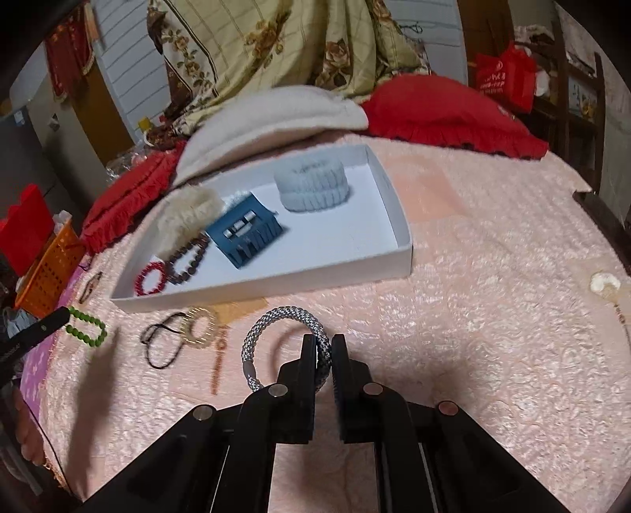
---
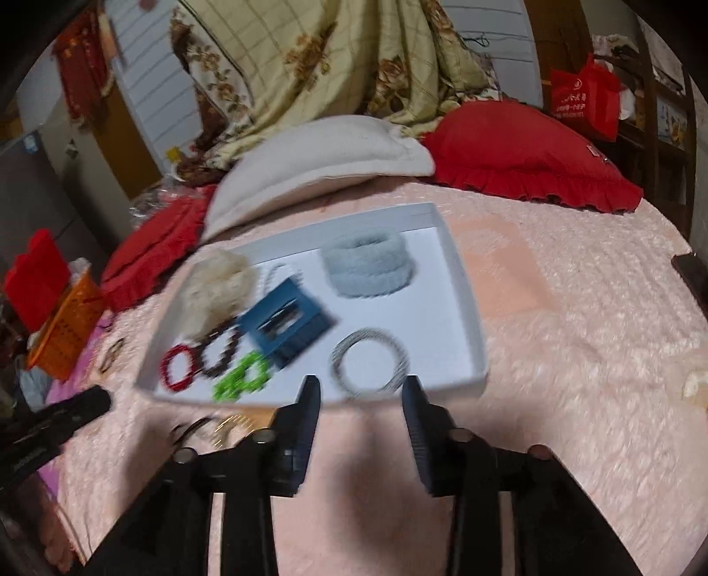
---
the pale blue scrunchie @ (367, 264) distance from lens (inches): 9
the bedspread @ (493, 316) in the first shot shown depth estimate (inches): 6
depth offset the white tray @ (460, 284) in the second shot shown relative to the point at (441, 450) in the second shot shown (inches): 5
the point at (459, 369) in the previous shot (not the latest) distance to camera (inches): 5
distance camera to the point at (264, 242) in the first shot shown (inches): 9
